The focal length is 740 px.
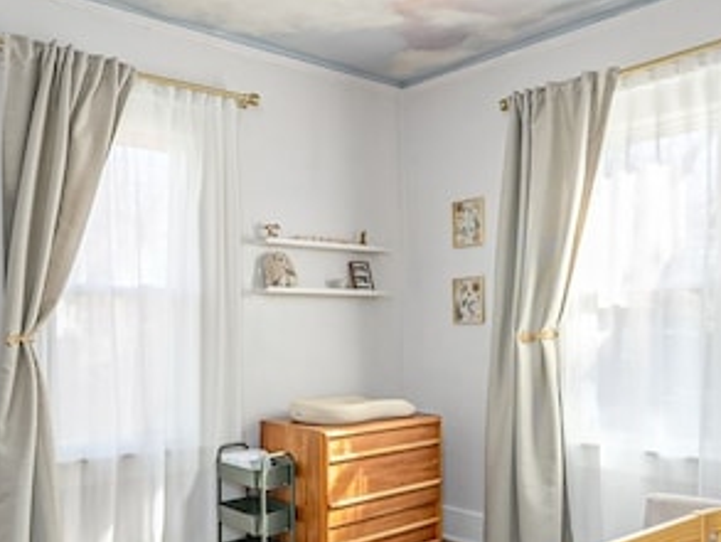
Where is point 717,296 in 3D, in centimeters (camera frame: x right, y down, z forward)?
(142, 12, 308)

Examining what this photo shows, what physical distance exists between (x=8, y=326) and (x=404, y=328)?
7.40 feet

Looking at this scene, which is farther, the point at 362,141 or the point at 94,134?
the point at 362,141

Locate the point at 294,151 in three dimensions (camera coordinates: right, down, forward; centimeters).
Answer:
(-36, -61, 387)

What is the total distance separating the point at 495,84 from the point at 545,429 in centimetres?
177

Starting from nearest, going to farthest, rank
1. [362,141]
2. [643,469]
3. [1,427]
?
1. [1,427]
2. [643,469]
3. [362,141]

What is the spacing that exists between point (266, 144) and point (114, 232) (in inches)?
39.6

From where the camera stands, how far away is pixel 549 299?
3437mm

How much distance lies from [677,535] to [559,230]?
6.50ft

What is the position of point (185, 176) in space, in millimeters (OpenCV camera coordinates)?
(-801, -421, 3336)

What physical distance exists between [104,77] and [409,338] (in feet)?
7.11

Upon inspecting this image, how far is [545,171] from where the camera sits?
3.49 metres

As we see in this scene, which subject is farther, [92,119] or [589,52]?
[589,52]

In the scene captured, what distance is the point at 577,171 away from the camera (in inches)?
134

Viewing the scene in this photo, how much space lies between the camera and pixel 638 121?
338 cm

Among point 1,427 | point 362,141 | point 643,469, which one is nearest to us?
point 1,427

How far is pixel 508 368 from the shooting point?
3532 mm

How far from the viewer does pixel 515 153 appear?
364 cm

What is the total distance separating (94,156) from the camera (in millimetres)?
2916

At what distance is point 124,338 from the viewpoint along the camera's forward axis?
121 inches

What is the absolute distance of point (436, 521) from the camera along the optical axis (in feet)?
11.9

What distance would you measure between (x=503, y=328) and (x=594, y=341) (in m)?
0.41

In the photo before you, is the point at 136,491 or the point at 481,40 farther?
the point at 481,40
